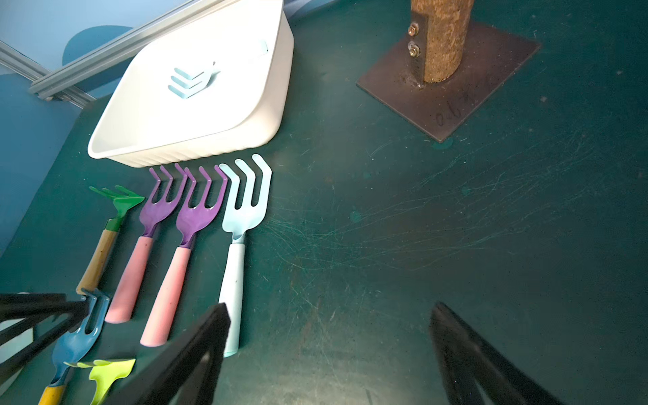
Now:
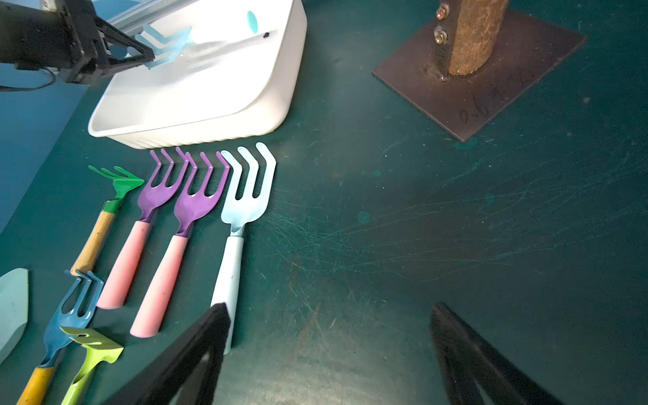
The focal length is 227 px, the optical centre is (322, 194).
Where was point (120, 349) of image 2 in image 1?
[132, 362]
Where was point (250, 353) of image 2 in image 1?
[257, 352]
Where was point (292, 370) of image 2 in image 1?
[297, 363]
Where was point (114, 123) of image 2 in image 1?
[113, 144]
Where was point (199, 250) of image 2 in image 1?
[202, 260]
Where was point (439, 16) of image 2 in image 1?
[411, 33]
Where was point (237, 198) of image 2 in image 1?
[236, 208]
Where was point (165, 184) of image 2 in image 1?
[166, 200]
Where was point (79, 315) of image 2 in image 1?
[86, 332]
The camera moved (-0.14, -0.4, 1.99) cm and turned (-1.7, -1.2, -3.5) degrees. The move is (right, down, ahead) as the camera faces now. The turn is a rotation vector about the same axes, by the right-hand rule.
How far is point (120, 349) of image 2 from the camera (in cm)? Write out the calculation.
In image 1: (132, 362)
Lens distortion: small, but non-square pixels can throw off triangulation
Depth by eye ~ 26.4 cm
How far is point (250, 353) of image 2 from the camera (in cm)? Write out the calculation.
In image 1: (257, 352)
Lens distortion: small, but non-square pixels can throw off triangulation
Depth by eye ~ 21.6 cm
